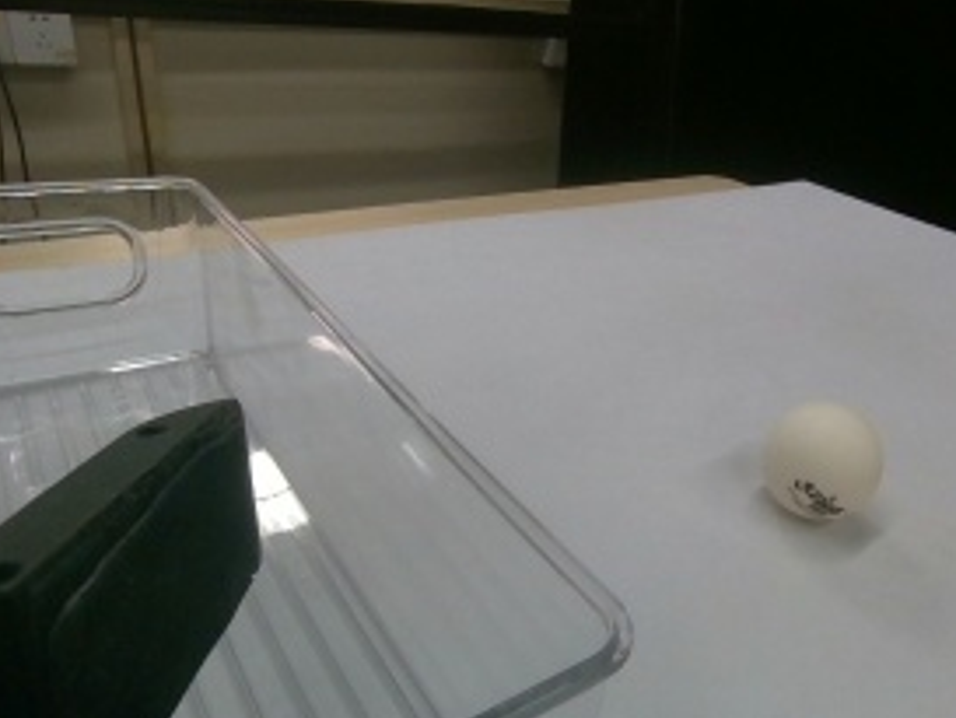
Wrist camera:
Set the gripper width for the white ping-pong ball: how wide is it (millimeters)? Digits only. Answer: 37
